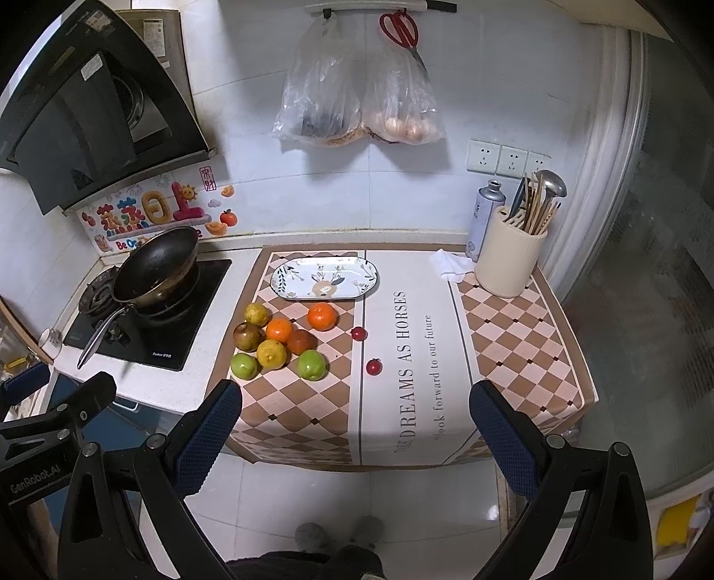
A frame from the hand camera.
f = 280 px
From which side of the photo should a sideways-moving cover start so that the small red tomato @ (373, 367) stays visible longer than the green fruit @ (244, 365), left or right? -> left
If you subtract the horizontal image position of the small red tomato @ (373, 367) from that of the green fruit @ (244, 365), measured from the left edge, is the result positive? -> no
